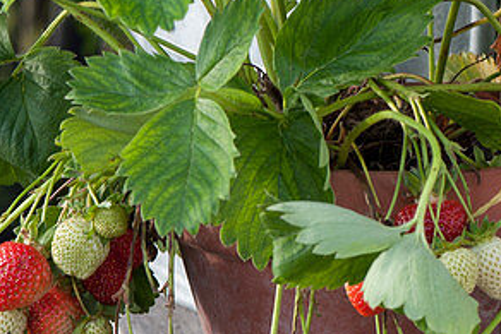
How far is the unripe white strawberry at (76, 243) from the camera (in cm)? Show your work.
Opposite edges: (79, 214), (79, 279)
Physical span ≈ 2.8 cm
Apparent span = 279 - 214 = 65 px
Focal length ≈ 5050 px
Distance from the camera = focal length × physical span / apparent span = 5050 × 2.8 / 65 = 217.5 cm
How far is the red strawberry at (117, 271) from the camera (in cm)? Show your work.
Opposite edges: (137, 234), (96, 300)
Physical span ≈ 3.3 cm
Apparent span = √((137 - 96)² + (300 - 234)²) = 78 px
Distance from the camera = focal length × physical span / apparent span = 5050 × 3.3 / 78 = 213.7 cm
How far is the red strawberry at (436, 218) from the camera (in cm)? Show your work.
Opposite edges: (394, 223), (468, 216)
Physical span ≈ 3.1 cm
Apparent span = √((468 - 394)² + (223 - 216)²) = 74 px
Distance from the camera = focal length × physical span / apparent span = 5050 × 3.1 / 74 = 211.6 cm
